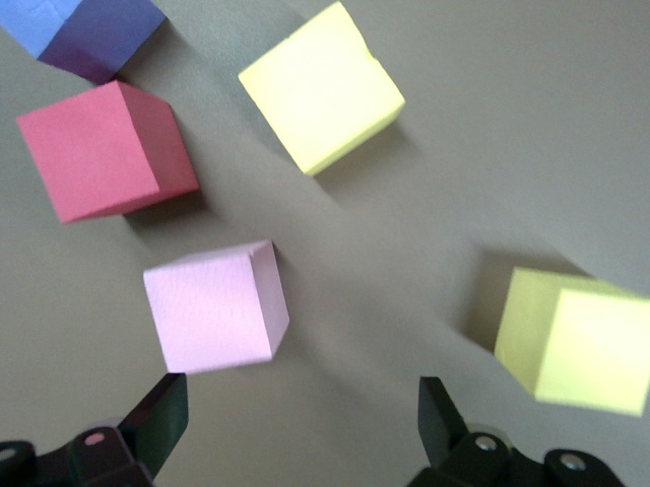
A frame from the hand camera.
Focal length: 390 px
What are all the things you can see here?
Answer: There are two yellow blocks, a blue block, a red block, a pale pink block and a pair of black gripper fingers on a gray surface.
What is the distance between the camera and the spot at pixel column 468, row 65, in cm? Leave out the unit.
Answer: 24.7
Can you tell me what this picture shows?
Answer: Several colorful blocks are scattered on a plain gray surface, with two black gripper fingers reaching in from the bottom edge.
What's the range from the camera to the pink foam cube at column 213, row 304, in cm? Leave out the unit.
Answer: 21.0
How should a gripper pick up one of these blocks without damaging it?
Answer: Close gently on two opposite faces and avoid squeezing hard, in case the block dents.
